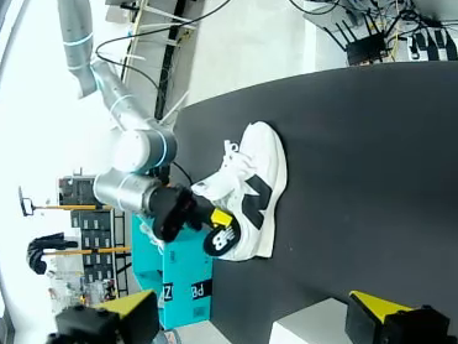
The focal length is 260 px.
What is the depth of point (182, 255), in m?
0.68
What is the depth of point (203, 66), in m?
2.46
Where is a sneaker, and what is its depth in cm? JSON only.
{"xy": [249, 182], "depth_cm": 50.0}
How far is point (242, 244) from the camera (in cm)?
50.4
